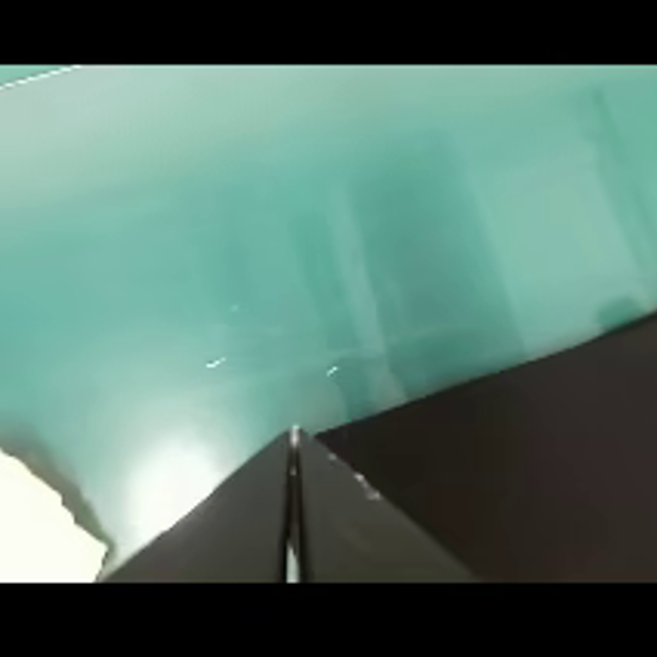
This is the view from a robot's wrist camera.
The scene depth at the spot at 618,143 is 0.535 m.
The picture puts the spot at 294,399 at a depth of 0.483 m.
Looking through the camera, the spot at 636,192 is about 0.526 m away.
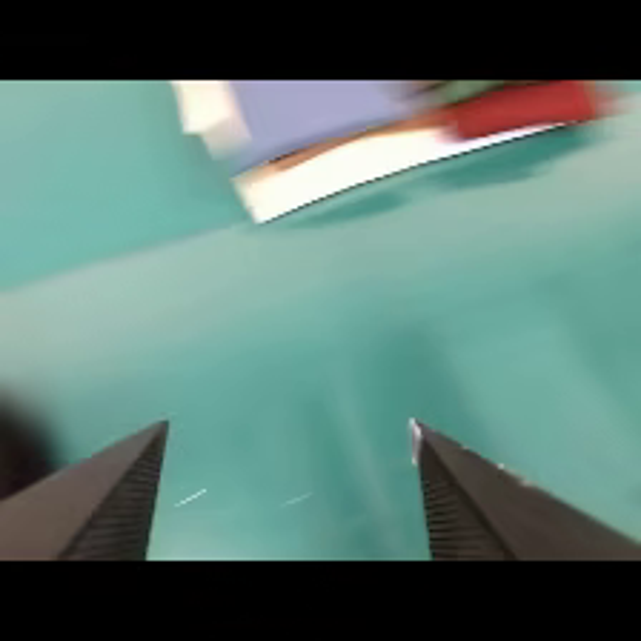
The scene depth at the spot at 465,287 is 0.609 m.
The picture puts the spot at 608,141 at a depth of 0.693 m.
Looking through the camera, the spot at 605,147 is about 0.689 m away.
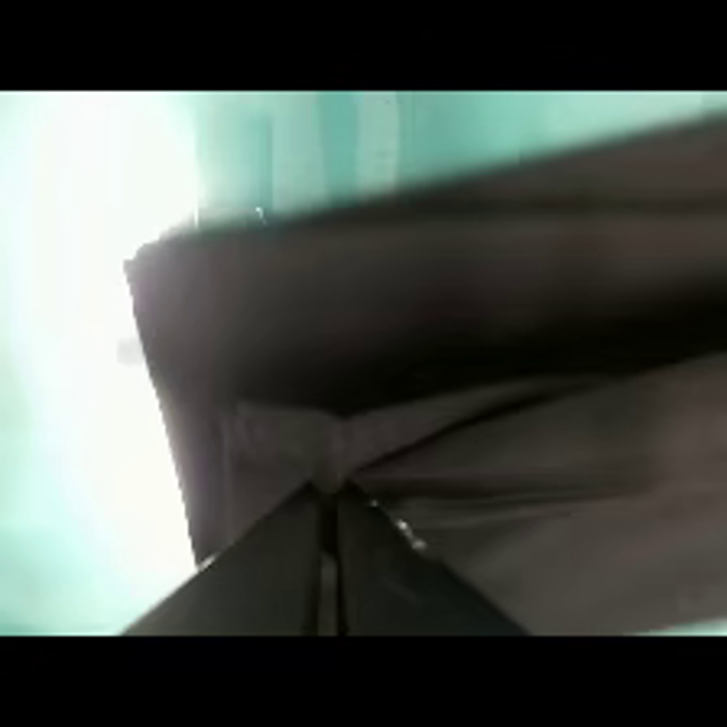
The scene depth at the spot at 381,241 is 0.225 m.
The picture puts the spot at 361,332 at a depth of 0.231 m.
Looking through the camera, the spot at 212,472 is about 0.241 m away.
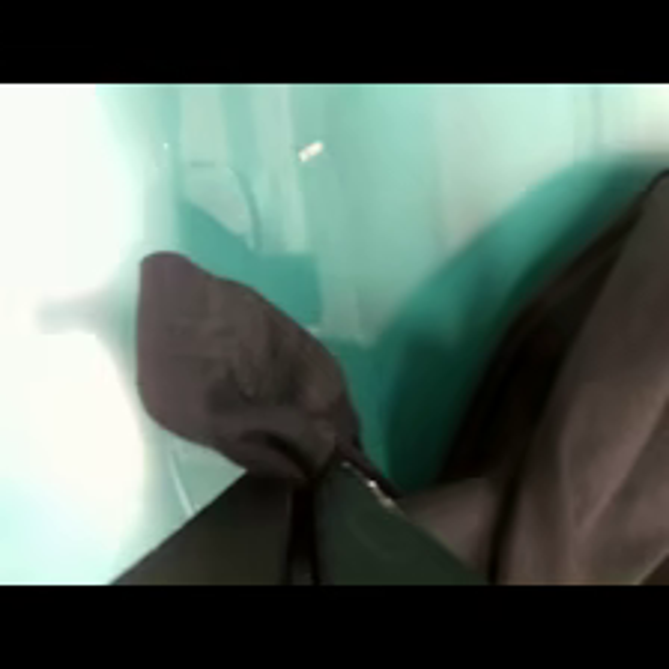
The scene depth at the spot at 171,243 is 0.208 m.
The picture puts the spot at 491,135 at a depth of 0.216 m.
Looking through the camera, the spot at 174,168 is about 0.201 m away.
